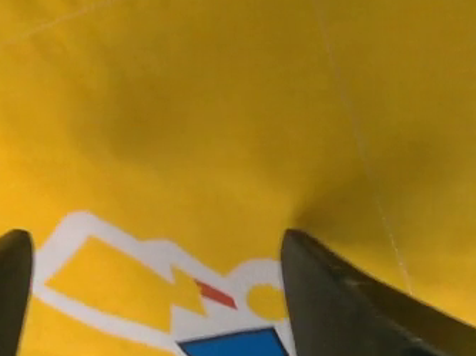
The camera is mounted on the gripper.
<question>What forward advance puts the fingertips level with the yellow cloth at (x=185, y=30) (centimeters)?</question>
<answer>2.4 centimeters</answer>
